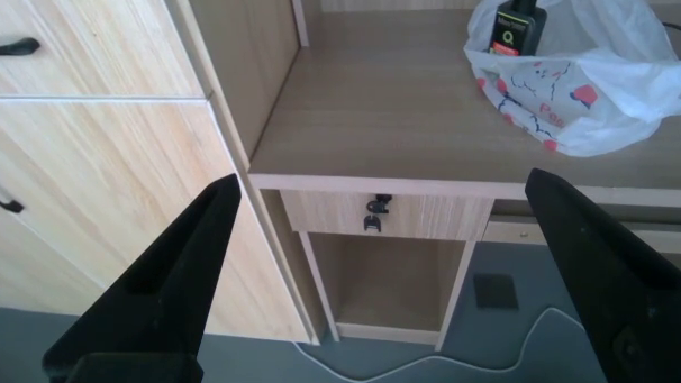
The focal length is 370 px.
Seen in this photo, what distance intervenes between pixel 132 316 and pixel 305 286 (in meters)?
0.731

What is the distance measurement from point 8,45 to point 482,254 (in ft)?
3.741

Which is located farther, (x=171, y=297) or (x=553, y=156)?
(x=553, y=156)

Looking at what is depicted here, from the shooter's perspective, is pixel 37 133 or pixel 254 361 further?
pixel 254 361

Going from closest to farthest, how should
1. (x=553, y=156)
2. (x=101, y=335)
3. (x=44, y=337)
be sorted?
(x=101, y=335) < (x=553, y=156) < (x=44, y=337)

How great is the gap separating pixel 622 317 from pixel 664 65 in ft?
1.384

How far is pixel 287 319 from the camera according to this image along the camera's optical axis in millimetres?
840

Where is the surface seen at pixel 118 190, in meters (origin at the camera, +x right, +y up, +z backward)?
(-0.325, 0.001, -0.550)

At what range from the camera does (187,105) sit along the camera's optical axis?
415mm

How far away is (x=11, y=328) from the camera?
1.064 m

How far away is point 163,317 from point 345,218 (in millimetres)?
471

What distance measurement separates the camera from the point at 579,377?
0.919 metres

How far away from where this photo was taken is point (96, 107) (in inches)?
17.09

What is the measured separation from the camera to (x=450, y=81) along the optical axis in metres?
0.579

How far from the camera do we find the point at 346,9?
762mm

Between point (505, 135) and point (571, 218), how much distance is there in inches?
17.02

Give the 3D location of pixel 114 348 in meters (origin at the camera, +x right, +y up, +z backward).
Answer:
(-0.042, -0.029, -0.068)

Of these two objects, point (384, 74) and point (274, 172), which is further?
point (384, 74)

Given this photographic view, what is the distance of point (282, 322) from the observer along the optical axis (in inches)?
33.92

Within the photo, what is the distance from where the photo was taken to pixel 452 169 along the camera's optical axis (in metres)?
0.463

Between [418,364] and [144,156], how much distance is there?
2.772 feet

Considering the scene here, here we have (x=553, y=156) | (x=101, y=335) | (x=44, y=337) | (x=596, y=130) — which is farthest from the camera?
(x=44, y=337)

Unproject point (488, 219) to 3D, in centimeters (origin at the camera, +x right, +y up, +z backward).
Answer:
(21.3, -4.1, -52.2)
